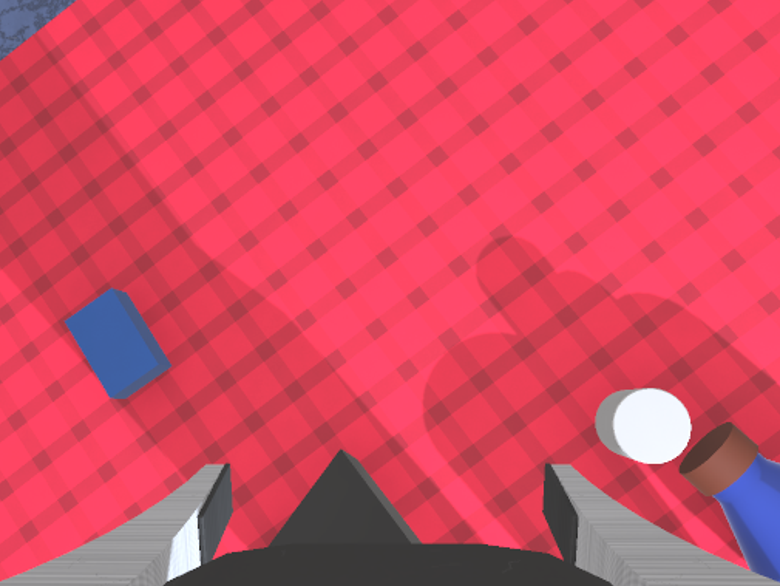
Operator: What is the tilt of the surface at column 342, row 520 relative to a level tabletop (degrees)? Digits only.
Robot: 55
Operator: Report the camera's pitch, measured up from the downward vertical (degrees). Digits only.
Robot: 11
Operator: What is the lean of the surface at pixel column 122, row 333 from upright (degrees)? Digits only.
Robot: 90
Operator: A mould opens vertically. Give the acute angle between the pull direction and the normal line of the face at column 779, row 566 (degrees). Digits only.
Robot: 54
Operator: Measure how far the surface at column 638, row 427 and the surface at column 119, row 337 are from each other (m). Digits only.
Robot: 0.246
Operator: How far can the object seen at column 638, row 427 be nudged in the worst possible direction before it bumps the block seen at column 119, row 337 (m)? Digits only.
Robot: 0.212
